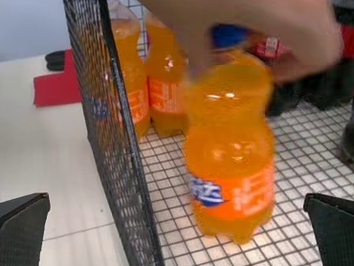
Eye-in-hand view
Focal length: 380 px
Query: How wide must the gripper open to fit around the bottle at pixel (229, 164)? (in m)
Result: 0.058 m
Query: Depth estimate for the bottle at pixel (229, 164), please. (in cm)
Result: 23.7 cm
